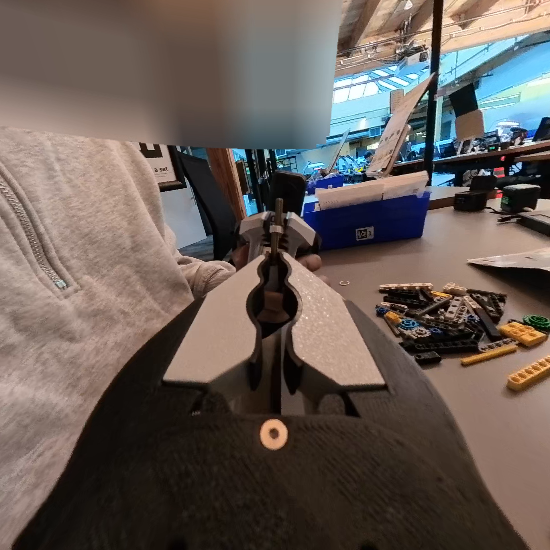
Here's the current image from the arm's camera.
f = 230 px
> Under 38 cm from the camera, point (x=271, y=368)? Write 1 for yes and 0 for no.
1
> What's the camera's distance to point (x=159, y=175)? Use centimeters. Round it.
63 cm
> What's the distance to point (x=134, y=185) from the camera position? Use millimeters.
240 mm
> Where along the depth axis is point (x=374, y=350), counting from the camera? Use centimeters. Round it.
7 cm
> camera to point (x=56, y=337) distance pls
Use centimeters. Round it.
14 cm
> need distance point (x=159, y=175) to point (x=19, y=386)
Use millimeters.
639 mm
